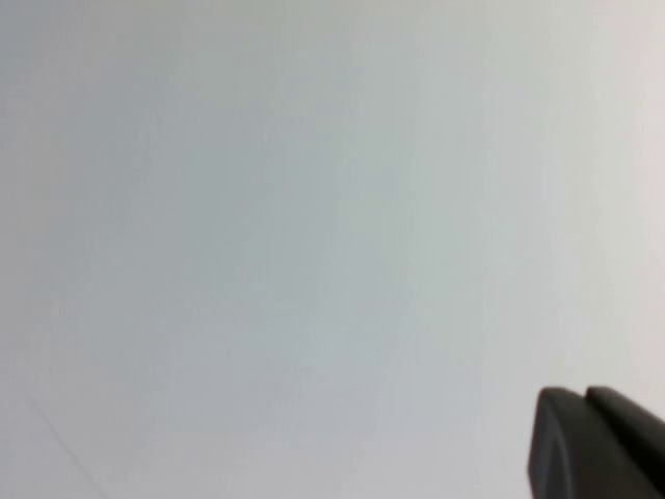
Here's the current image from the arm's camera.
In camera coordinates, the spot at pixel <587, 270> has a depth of 0.570 meters.
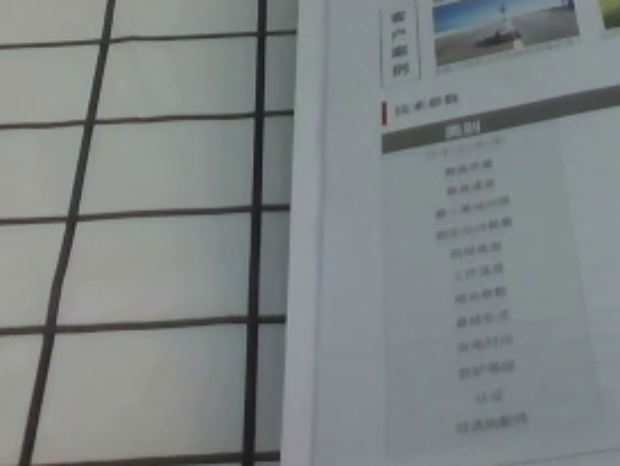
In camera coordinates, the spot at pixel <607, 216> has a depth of 0.314 meters.
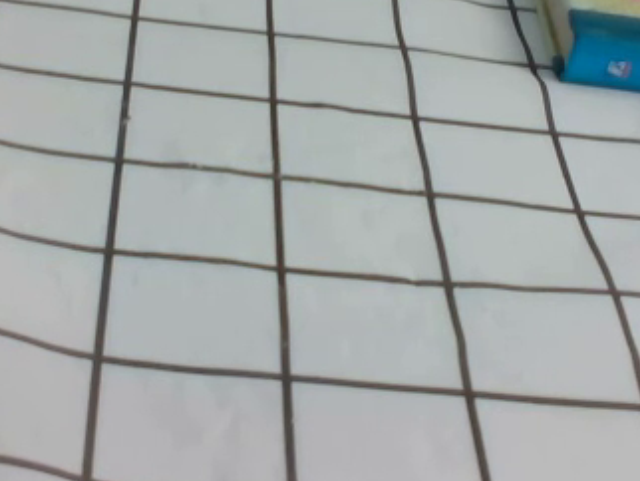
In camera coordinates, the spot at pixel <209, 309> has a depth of 0.317 meters.
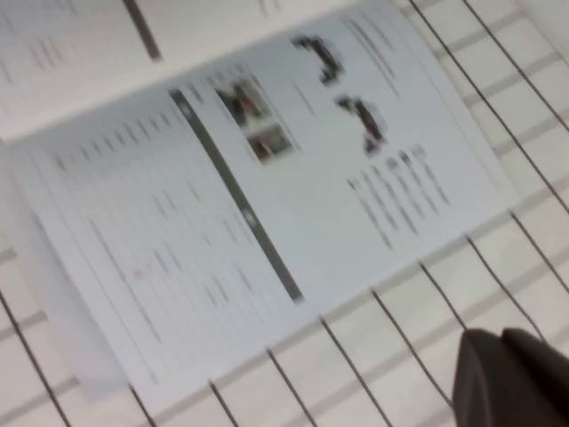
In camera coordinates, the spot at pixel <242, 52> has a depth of 0.391 meters.
